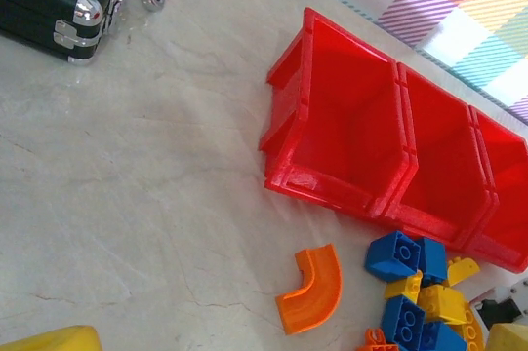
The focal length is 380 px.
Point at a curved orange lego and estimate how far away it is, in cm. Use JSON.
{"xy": [304, 307], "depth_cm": 31.5}
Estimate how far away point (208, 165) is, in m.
0.334
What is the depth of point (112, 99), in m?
0.311
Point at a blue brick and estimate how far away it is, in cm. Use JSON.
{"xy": [404, 317], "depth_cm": 35.7}
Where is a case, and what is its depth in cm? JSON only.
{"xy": [59, 9], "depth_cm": 25.5}
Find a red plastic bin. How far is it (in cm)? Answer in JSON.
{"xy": [337, 143], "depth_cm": 43.1}
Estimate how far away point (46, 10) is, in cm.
25.6
